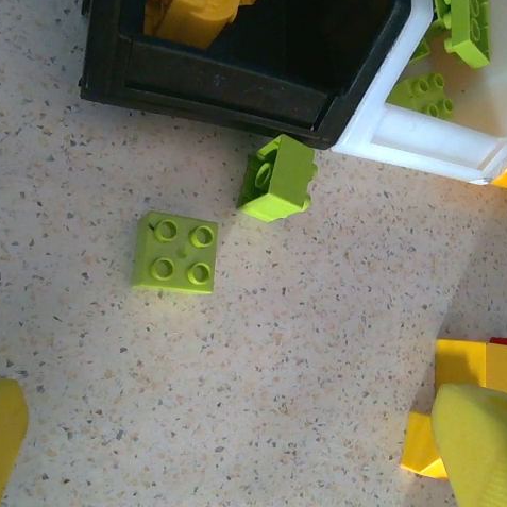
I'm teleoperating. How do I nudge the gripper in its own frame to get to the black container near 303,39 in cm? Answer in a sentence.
Move 3.8 cm right, 7.4 cm up and 17.7 cm forward.
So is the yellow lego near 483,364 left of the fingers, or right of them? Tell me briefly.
From what I can see, right.
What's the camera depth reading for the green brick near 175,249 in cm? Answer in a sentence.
That's 17.3 cm.
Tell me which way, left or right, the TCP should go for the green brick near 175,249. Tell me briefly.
Hmm, left.
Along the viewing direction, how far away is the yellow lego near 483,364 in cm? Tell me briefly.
Around 23.1 cm.
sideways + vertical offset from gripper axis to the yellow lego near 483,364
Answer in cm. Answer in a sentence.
The sideways and vertical offset from the gripper's axis to the yellow lego near 483,364 is 14.4 cm right and 8.9 cm down.
